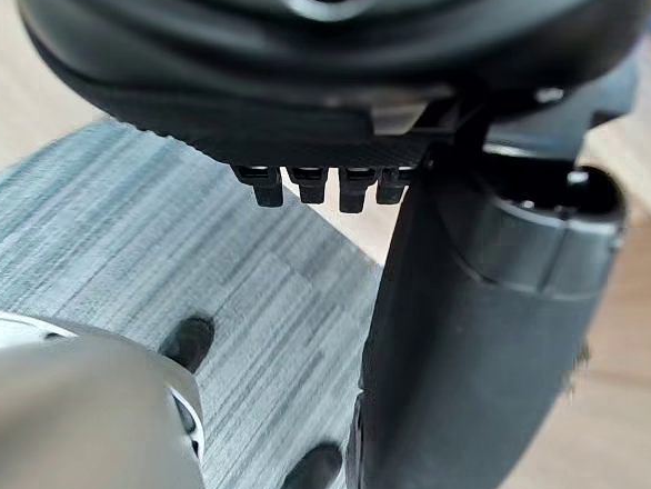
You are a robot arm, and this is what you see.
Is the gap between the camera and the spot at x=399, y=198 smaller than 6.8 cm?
No.

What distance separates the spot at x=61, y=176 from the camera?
58.0 cm.

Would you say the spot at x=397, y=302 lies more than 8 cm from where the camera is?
No.

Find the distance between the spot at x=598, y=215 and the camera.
4.5 cm.

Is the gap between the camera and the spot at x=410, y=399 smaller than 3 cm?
No.

